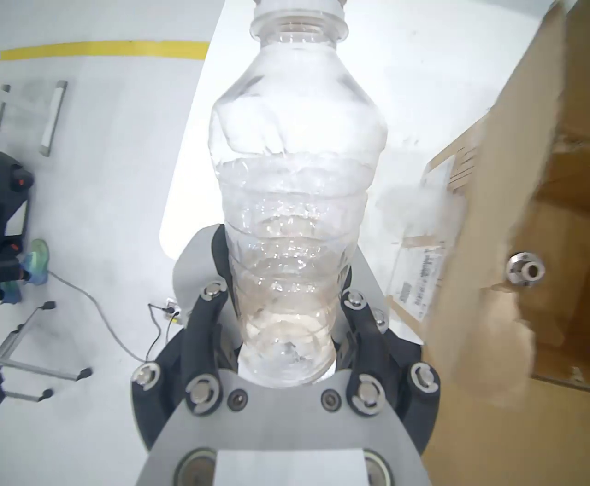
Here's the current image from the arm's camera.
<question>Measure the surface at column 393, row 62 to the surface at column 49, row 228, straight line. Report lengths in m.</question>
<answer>1.870m.</answer>
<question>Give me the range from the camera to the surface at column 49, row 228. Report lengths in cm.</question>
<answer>124.1cm.</answer>
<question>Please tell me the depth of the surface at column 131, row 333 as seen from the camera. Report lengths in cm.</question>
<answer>116.1cm.</answer>
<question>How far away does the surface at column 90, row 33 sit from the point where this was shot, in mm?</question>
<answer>1166mm.</answer>
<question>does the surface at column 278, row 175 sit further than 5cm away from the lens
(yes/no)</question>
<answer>Yes.</answer>
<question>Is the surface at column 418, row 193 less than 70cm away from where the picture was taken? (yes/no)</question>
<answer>Yes.</answer>
